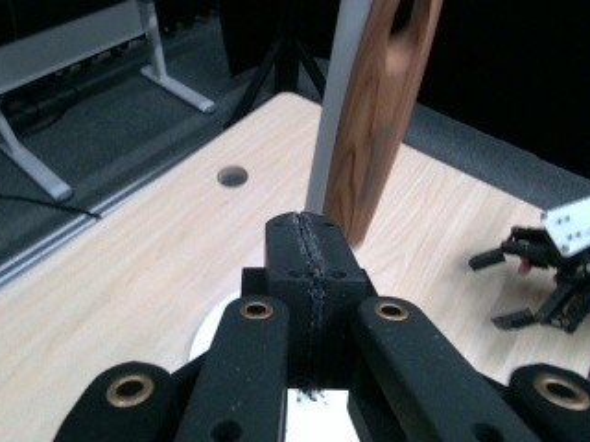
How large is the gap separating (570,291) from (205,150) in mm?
530

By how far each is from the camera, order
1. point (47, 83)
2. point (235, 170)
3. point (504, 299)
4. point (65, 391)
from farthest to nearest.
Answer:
1. point (47, 83)
2. point (235, 170)
3. point (504, 299)
4. point (65, 391)

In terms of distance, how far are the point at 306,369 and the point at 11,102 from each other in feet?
7.368

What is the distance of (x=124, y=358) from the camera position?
43.6 centimetres

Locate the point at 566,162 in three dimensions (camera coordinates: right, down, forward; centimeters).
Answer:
(93.2, -20.0, 144.5)

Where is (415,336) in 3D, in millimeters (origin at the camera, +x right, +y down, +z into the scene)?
(20, 19, 67)

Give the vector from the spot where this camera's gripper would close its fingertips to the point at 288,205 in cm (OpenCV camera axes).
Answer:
(-1.1, -3.1, 48.7)

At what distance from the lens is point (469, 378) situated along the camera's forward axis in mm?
58

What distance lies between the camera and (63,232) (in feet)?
4.381

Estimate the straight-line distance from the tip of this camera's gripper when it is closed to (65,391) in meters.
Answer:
0.421

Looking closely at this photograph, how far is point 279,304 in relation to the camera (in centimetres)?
7.3

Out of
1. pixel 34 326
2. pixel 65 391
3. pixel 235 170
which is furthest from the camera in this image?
pixel 235 170

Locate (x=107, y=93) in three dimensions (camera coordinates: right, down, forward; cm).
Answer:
(-91.3, -62.5, 187.9)

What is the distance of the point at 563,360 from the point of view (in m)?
0.481

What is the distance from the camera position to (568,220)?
42.2 centimetres

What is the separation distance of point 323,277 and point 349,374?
0.021 metres

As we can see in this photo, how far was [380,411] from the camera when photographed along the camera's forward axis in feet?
0.232

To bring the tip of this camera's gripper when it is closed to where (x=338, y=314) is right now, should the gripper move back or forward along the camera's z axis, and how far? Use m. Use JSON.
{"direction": "back", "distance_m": 0.033}

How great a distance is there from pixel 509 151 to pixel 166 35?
190.6 cm

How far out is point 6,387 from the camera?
1.327 feet

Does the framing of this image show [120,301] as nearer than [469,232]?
Yes

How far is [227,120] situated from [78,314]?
1.375 meters

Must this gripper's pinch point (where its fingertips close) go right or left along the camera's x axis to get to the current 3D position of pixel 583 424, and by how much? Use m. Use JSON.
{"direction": "right", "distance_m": 0.035}

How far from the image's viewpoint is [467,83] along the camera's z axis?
4.838ft

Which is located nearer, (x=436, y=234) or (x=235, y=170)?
(x=436, y=234)

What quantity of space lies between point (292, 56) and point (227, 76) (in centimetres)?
66.1

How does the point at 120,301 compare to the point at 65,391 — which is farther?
the point at 120,301
